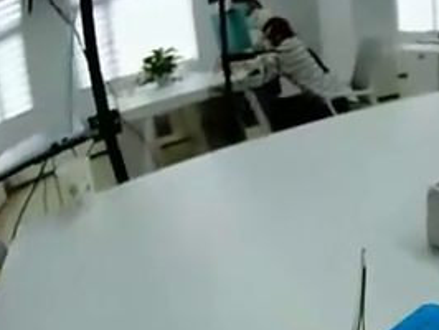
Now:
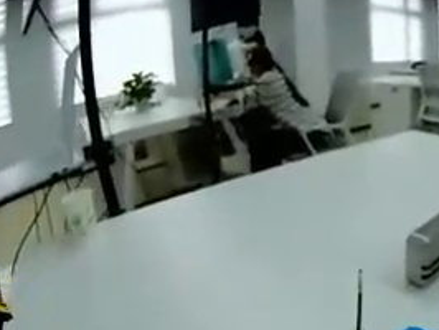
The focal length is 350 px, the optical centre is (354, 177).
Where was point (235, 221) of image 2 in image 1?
[240, 183]
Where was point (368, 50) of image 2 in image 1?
[394, 19]
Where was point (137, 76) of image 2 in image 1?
[157, 52]
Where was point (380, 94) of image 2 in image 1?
[407, 63]
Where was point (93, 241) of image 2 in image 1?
[91, 210]
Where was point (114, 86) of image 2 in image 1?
[135, 64]
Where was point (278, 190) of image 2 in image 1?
[290, 151]
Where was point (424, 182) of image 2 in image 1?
out of view
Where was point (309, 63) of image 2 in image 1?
[332, 32]
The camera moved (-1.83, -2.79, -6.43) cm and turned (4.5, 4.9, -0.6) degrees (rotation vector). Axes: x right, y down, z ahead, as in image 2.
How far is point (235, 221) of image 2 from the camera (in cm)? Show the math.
In image 1: (240, 183)
Lens distortion: too large to triangulate
Depth by eye ≈ 56.7 cm
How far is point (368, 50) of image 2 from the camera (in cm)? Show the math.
In image 1: (394, 19)
Lens distortion: too large to triangulate
Depth by eye ≈ 454.7 cm
